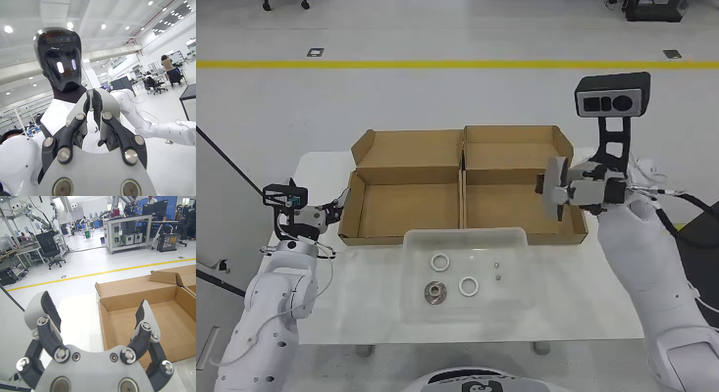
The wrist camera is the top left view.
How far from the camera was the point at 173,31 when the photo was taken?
4.83 meters

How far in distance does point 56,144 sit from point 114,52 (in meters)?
6.83

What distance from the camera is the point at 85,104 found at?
0.350 feet

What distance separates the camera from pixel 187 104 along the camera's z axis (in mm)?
708

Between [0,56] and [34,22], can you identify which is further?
[0,56]

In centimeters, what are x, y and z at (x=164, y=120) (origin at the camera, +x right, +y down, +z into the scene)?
(162.8, 54.9, 214.1)

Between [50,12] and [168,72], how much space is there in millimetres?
4692

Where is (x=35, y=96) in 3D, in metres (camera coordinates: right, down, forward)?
(-4.121, -0.086, 5.752)

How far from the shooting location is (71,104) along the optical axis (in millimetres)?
312

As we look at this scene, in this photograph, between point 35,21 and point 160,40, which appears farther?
point 160,40

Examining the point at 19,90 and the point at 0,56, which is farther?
the point at 19,90

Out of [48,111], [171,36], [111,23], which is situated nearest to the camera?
[48,111]

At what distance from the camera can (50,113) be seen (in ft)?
1.02

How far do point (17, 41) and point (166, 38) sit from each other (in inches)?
310.75

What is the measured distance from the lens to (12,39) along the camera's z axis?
2.88m

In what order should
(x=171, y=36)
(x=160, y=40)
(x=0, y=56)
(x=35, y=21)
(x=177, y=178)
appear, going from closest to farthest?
(x=177, y=178) → (x=35, y=21) → (x=0, y=56) → (x=171, y=36) → (x=160, y=40)

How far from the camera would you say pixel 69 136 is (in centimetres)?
7.1

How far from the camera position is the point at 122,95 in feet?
1.45

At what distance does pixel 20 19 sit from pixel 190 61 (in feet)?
24.61

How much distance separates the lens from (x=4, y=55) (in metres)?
3.21

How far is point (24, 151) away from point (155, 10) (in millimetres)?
7332

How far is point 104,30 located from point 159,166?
18.232 feet

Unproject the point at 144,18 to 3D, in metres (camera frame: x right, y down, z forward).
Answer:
(2.697, -4.606, 4.651)
